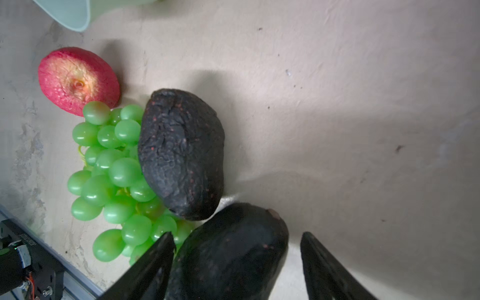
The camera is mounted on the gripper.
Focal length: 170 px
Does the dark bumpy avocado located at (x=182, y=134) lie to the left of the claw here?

Yes

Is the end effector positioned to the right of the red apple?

Yes

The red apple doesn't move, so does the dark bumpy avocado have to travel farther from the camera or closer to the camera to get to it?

Farther

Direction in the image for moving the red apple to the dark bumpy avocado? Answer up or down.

Down

